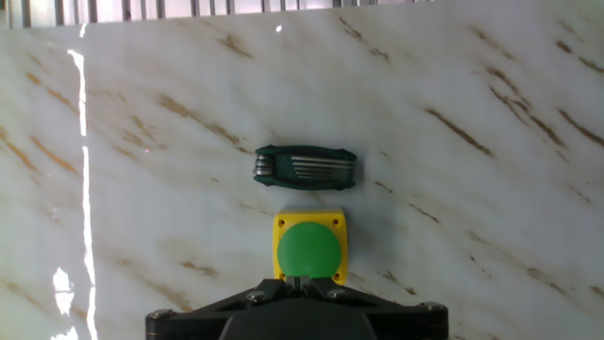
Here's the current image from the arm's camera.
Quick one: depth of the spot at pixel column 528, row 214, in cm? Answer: 47.2 centimetres
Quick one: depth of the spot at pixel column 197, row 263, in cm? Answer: 49.2 centimetres
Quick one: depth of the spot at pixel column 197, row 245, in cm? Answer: 49.1 centimetres
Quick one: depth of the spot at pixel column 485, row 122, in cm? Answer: 47.0 centimetres
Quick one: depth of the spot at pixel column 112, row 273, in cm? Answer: 49.8 centimetres
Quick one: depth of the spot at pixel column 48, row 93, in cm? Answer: 49.3 centimetres
